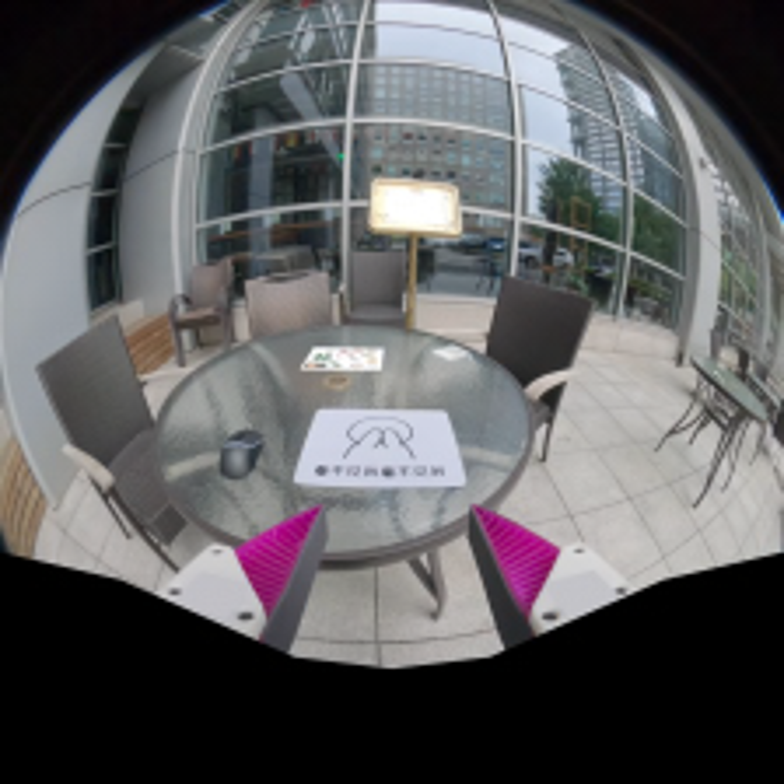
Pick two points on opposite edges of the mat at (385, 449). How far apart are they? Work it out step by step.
Actual span ≈ 26.7 cm
Endpoints: (302, 449), (456, 449)
Span in the image = 456 - 302 = 154 px
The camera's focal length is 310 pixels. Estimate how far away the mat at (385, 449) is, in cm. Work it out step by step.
Distance from the camera = focal length * actual span / span in the image = 310 * 26.7 / 154 = 53.7 cm
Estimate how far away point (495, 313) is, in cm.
148.0
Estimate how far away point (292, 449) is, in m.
0.507
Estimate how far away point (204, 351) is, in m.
2.923
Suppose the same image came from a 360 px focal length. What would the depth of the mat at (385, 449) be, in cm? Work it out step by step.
Distance from the camera = focal length * actual span / span in the image = 360 * 26.7 / 154 = 62.4 cm
